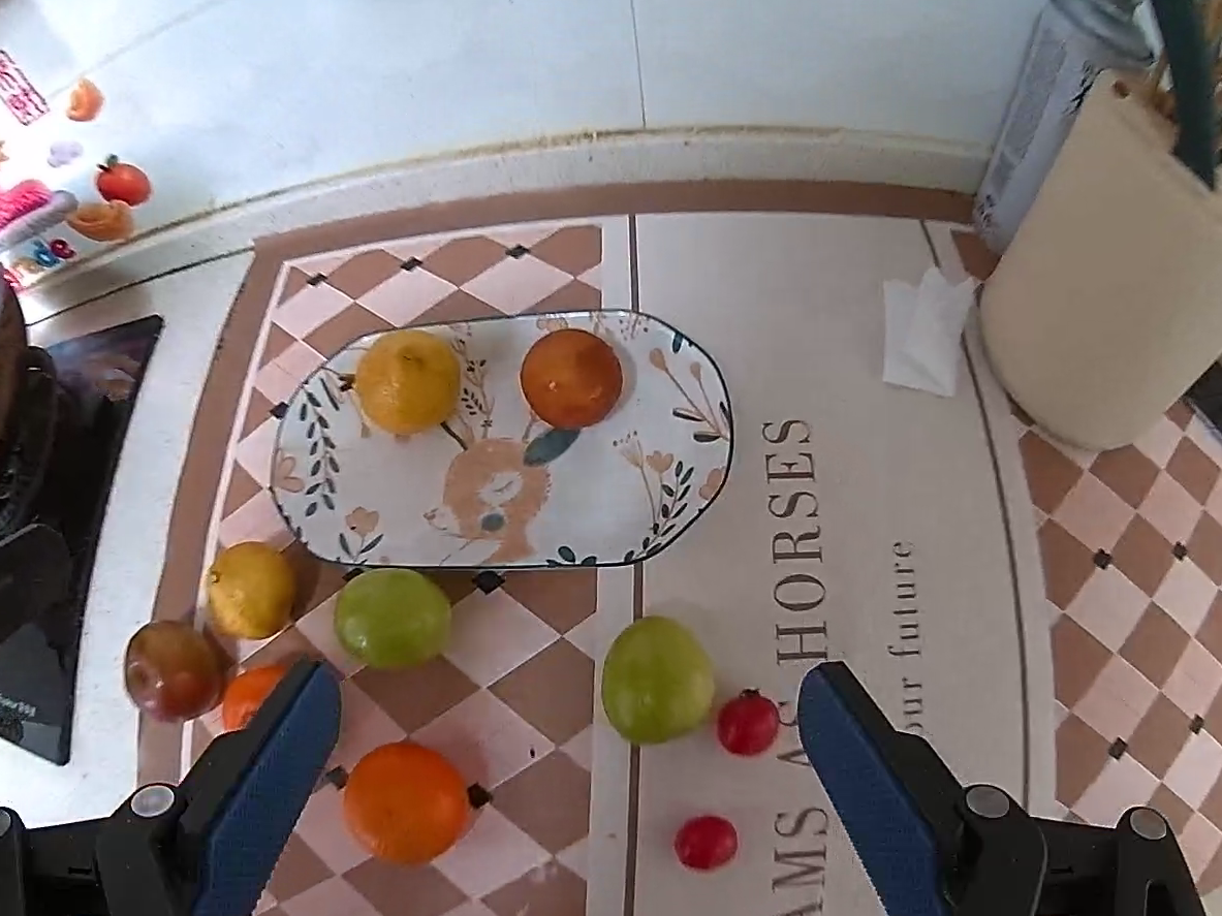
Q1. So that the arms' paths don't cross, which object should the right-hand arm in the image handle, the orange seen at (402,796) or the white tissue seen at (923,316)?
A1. The white tissue.

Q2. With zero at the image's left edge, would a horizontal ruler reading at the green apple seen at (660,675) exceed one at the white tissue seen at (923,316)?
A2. No.

